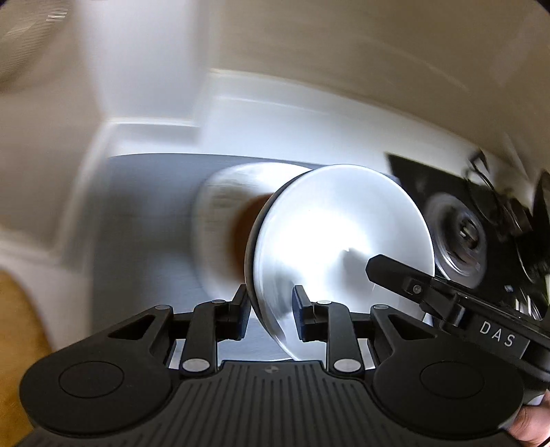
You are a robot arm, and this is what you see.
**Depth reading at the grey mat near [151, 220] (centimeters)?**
32.7 centimeters.

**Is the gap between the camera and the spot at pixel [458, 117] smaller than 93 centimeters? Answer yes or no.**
Yes.

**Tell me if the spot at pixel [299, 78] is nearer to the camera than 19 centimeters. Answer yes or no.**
No.

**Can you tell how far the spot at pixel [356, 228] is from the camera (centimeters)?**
17.6 centimeters.

